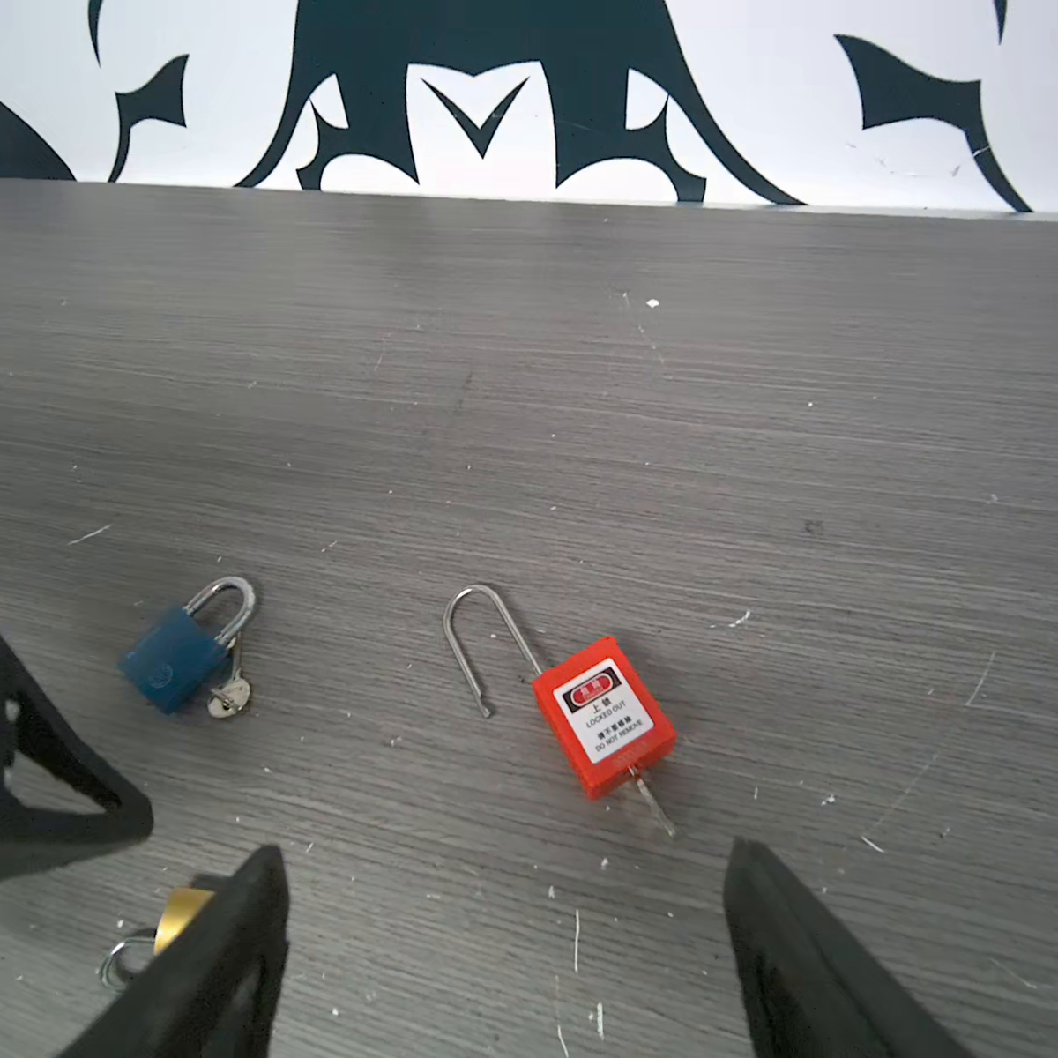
Operator: After a quarter turn clockwise, is the red padlock at (x=604, y=713) below or above the blue padlock at (x=169, y=664)?
Robot: below
Operator: Sweeping the gripper from the image's left edge toward its right edge, which object does it meet first, the blue padlock at (x=169, y=664) or the red padlock at (x=604, y=713)?
Robot: the blue padlock
